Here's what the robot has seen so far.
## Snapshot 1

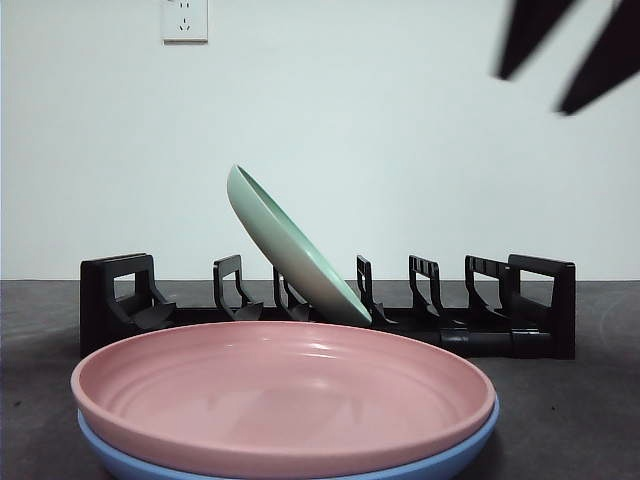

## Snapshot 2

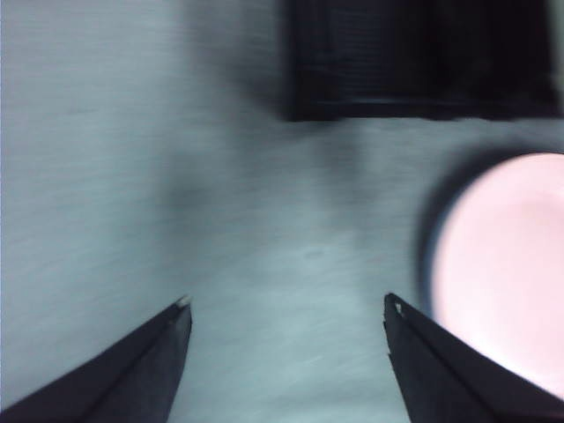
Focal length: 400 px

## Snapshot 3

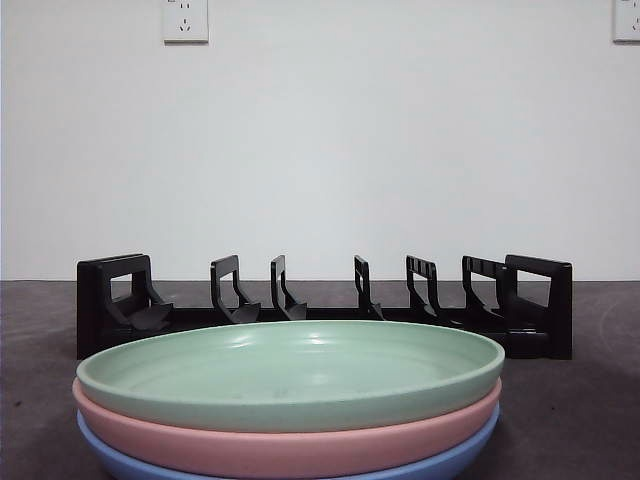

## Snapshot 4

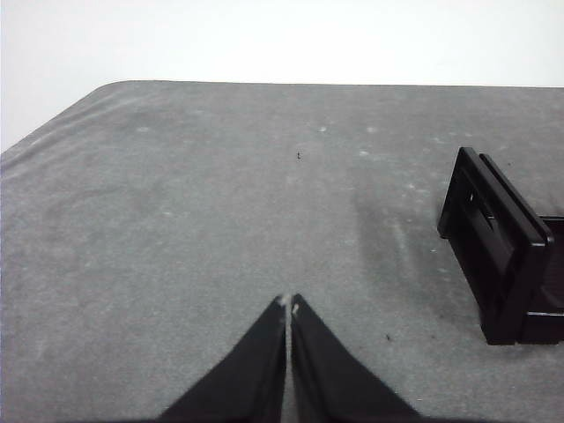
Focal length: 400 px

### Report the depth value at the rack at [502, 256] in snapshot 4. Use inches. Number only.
9.8

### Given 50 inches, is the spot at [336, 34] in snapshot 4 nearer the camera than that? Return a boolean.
true

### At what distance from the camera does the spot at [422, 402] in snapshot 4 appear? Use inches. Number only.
8.6

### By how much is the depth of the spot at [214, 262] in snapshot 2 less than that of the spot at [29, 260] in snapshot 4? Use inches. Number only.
1.7

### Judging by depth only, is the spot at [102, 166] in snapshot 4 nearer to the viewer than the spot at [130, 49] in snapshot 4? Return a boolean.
true

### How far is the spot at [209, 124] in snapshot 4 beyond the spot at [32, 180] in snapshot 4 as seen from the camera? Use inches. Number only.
5.0

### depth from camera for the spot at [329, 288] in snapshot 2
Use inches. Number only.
11.2

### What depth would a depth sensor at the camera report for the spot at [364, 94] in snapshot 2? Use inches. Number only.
11.6

